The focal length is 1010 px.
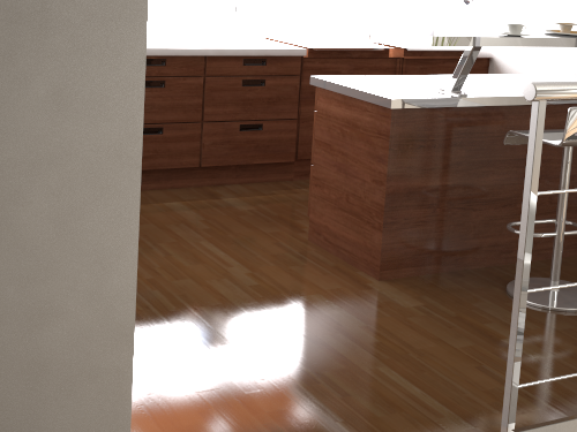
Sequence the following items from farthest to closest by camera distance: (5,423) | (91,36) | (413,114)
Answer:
(413,114)
(5,423)
(91,36)

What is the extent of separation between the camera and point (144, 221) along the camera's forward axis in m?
5.03

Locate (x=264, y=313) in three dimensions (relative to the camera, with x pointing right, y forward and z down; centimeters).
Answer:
(-9, 392, 37)

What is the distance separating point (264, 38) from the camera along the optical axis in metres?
6.42

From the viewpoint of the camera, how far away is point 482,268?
4627 mm

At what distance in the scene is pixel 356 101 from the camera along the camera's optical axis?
4.42m

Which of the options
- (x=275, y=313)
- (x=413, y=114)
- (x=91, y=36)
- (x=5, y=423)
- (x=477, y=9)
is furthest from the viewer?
(x=477, y=9)

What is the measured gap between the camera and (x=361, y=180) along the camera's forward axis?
443cm

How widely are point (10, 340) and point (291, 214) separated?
3.11 meters

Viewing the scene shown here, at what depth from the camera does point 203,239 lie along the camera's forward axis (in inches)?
189

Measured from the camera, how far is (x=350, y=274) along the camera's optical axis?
4.43 metres

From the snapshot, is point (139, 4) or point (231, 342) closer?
point (139, 4)

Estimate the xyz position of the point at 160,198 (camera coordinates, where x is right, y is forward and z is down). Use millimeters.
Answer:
(-687, 5476, -97)

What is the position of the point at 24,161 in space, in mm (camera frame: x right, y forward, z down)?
(-571, 2194, -118)

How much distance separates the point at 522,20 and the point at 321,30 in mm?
1298

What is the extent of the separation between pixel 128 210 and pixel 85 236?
0.37 ft

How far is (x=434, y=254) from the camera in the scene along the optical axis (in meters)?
4.49

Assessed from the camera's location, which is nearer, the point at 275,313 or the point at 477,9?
the point at 275,313

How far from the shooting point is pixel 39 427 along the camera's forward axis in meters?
2.38

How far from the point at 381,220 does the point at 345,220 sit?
0.29m

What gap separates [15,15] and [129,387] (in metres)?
0.92

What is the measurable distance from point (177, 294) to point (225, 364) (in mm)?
684
